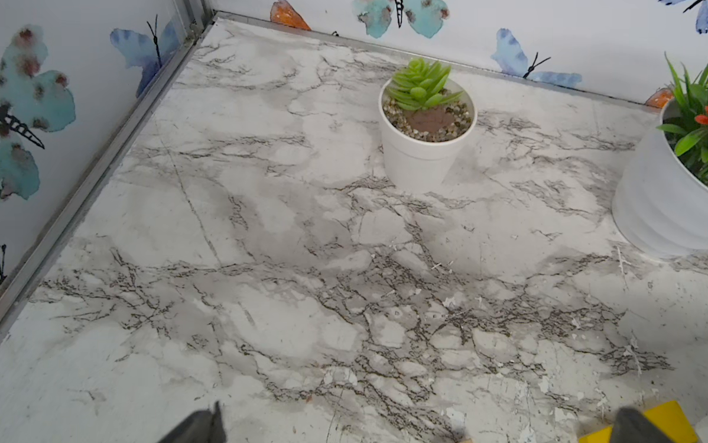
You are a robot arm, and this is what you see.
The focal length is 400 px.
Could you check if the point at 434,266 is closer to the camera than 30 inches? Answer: yes
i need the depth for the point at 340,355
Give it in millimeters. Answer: The distance from the camera to the point at 340,355 is 339 millimeters.
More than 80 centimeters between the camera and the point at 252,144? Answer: no
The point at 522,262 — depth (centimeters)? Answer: The point at 522,262 sits 37.9 centimeters from the camera.
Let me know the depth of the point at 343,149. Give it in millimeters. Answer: Looking through the camera, the point at 343,149 is about 442 millimeters away.
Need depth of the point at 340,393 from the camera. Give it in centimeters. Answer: The point at 340,393 sits 32.5 centimeters from the camera.
